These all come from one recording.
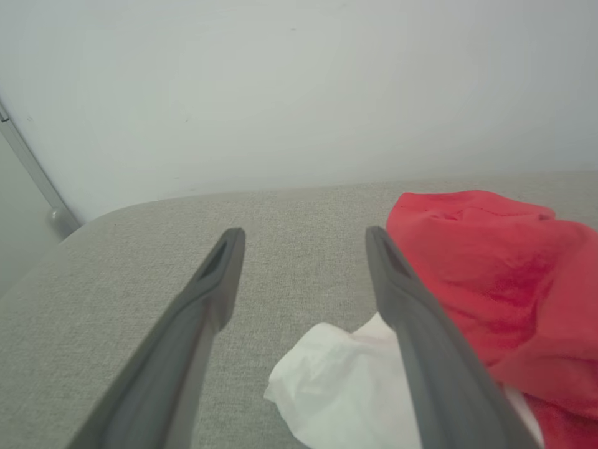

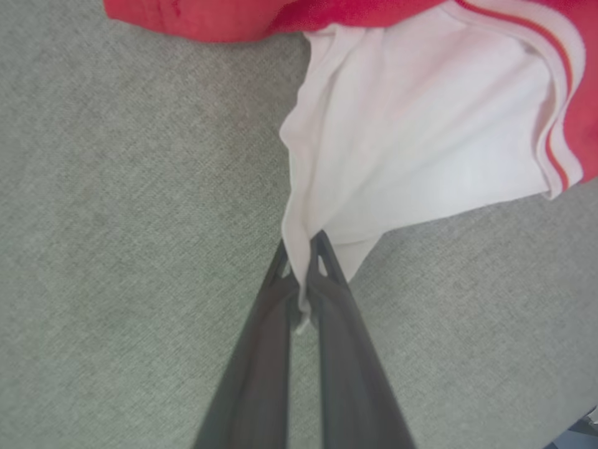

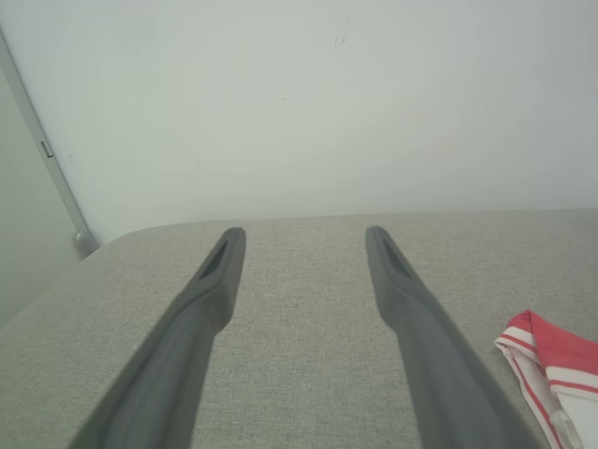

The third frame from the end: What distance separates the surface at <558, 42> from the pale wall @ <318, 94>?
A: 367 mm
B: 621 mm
A
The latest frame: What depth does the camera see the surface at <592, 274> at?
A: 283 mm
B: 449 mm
A
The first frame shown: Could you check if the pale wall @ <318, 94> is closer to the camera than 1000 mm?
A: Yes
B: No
A
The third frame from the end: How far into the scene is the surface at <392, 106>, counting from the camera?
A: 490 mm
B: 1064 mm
A
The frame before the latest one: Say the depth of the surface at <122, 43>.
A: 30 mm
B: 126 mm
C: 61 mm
B
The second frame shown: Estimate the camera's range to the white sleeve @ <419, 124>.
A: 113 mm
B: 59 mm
A
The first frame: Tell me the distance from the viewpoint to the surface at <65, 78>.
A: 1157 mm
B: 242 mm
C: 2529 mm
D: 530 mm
D
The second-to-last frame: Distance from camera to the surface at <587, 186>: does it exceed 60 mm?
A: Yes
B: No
A
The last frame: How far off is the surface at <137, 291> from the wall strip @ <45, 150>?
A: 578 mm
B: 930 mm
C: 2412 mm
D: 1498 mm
A
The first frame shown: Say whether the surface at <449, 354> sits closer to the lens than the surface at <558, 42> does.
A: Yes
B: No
A
